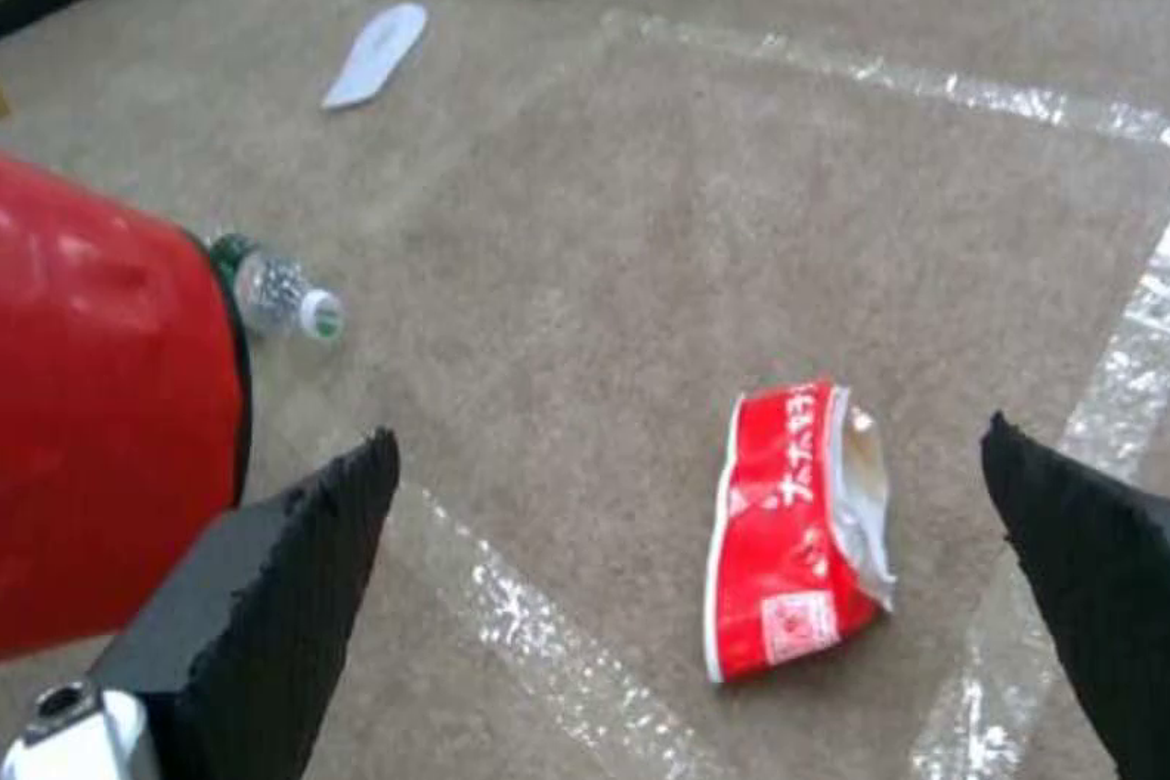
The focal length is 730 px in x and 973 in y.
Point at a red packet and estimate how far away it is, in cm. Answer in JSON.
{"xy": [799, 578], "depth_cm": 36.8}
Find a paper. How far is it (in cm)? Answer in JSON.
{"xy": [386, 39], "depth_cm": 105.7}
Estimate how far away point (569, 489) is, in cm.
48.2
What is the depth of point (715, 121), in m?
0.749
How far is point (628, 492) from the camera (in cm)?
47.3
